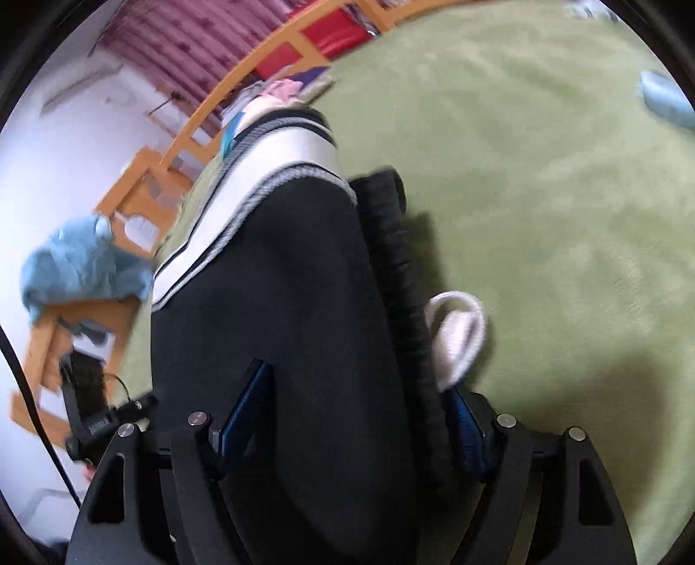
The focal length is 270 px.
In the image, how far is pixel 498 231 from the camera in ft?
0.387

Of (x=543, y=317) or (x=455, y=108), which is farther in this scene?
(x=455, y=108)

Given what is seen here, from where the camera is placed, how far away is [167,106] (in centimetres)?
154.7

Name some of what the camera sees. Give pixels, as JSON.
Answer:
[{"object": "blue plush", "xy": [83, 260]}, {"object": "pants", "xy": [304, 283]}]

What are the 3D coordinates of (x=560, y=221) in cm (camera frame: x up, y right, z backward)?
(3.6, 10.1, -9.8)

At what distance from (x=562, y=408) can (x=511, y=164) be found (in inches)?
5.37

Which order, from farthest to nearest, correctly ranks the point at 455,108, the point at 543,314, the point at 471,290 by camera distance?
the point at 455,108 → the point at 471,290 → the point at 543,314

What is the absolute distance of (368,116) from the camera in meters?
0.284

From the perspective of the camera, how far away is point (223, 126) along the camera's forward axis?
5.010 ft

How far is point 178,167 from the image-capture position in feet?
3.351

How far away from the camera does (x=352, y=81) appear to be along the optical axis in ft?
1.419

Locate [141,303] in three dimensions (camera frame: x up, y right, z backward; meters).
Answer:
(-0.022, -0.745, -0.737)

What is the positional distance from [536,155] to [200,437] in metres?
0.212

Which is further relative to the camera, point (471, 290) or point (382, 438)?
point (471, 290)

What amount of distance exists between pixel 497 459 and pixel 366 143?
27.8cm

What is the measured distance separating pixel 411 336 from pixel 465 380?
0.031 m

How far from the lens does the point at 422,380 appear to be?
0.090 meters

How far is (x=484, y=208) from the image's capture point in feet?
0.423
